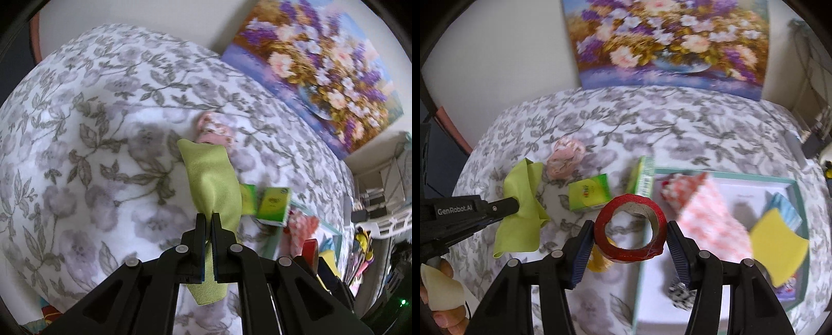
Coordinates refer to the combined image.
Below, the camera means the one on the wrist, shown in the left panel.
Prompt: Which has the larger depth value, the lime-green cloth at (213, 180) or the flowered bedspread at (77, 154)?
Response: The flowered bedspread.

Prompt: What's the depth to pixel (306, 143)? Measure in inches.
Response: Approx. 15.0 inches.

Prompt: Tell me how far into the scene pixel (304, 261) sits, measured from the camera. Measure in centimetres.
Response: Approx. 11.8 centimetres.

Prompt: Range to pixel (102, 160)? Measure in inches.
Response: Approx. 7.4 inches.

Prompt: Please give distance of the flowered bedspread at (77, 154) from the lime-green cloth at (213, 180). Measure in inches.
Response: Approx. 8.1 inches.

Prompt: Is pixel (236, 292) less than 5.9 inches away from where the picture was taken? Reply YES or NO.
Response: NO.

